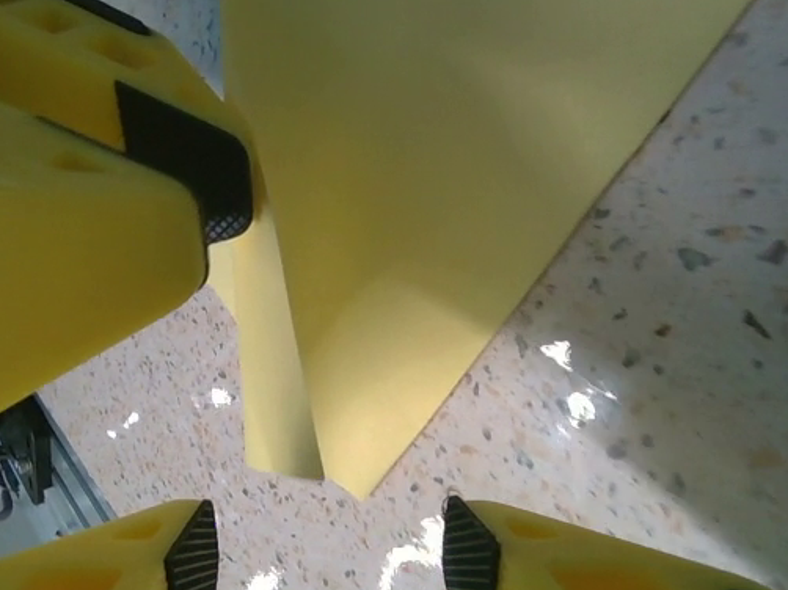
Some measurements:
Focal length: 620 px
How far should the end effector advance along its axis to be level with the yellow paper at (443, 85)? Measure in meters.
Roughly 0.051 m.
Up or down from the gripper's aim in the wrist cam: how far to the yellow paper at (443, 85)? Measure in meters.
A correction of 0.058 m up.
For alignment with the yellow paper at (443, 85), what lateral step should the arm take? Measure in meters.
From here, 0.021 m to the right.
